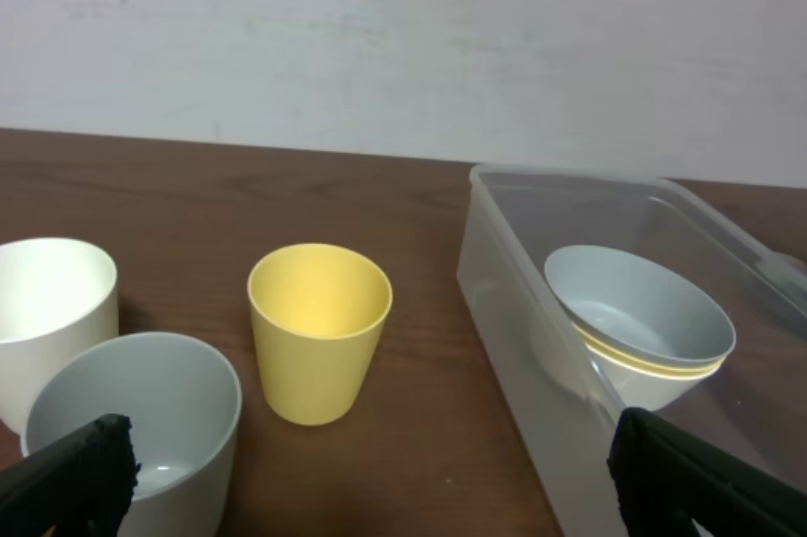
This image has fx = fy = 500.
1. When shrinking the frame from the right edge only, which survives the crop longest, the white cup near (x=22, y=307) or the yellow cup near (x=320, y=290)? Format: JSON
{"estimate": "the white cup"}
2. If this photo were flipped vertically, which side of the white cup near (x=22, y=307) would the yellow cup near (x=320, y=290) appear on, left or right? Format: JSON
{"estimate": "right"}
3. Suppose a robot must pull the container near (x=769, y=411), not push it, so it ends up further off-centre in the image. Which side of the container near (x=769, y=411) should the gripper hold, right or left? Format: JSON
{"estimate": "right"}
